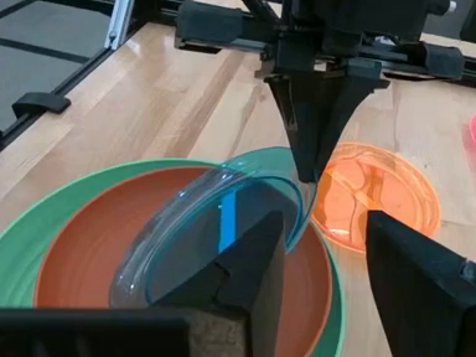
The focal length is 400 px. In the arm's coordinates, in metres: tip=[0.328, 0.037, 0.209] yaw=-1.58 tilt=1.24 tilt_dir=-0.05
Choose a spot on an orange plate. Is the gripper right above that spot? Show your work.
Orange plate: pixel (372, 181)
Where the gripper would land: below the picture
Gap right in the picture ≈ 0.112 m
Gap up in the picture ≈ 0.258 m
Picture right, in the arm's axes = (cos(yaw), sin(yaw)) = (cos(-1.58), sin(-1.58)) = (-0.009, -1.000)
Picture up, in the arm's axes = (-sin(yaw), cos(yaw)) = (1.000, -0.009)
Move = gap right × picture right + gap up × picture up = 0.112 × (-0.009, -1.000) + 0.258 × (1.000, -0.009) = (0.257, -0.114) m
Target = tip + move = (0.328, 0.037) + (0.257, -0.114) = (0.585, -0.077) m
Length of the move = √(0.257² + (-0.114)²) = 0.281 m
Lined up (within 0.02 m)? 0.281 ≥ 0.02, so no
